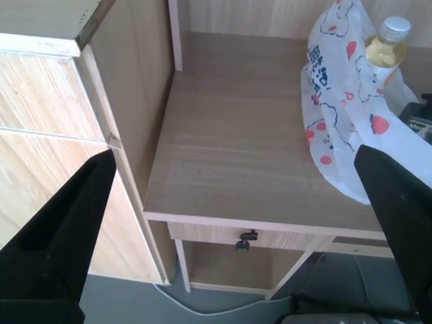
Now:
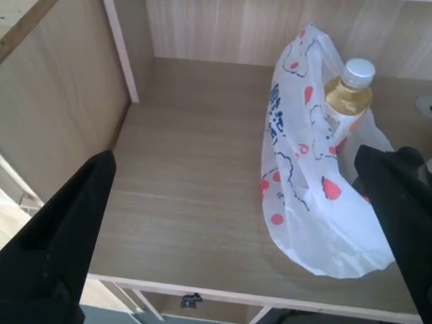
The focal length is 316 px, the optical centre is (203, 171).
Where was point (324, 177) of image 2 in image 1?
[372, 114]
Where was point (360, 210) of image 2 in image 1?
[409, 141]
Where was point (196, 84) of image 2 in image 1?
[232, 55]
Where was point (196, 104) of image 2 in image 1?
[235, 71]
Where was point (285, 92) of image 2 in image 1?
[326, 51]
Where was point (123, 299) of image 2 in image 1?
[157, 264]
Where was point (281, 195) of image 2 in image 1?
[327, 140]
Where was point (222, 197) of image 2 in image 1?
[270, 148]
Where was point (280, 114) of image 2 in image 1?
[323, 69]
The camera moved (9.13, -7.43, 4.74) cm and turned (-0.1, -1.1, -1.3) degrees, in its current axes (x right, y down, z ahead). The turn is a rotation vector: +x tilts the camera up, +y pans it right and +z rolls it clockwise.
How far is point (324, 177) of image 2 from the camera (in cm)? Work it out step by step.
Same point in image 1: (372, 114)
Lens distortion: small
Corrected for the turn = (372, 114) rotated by (0.1, 1.1, 1.3) degrees = (381, 117)
Shift in y = 117 - 177 = -60 px
Pixels from centre = 117 - 171 = -54 px
Depth = (focal length × move down - pixels from centre × move ahead) / shift = (316 × (-7.43) - (-54) × 4.74) / (-60) = (-2347.88 - (-255.96)) / (-60) = -2091.92 / (-60) = 34.9 cm
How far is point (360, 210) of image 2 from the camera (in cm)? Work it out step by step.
Same point in image 1: (409, 141)
Lens distortion: small
Corrected for the turn = (409, 141) rotated by (0.1, 1.1, 1.3) degrees = (418, 145)
Shift in y = 145 - 210 = -65 px
Pixels from centre = 145 - 171 = -26 px
Depth = (focal length × move down - pixels from centre × move ahead) / shift = (316 × (-7.43) - (-26) × 4.74) / (-65) = (-2347.88 - (-123.24)) / (-65) = -2224.64 / (-65) = 34.2 cm
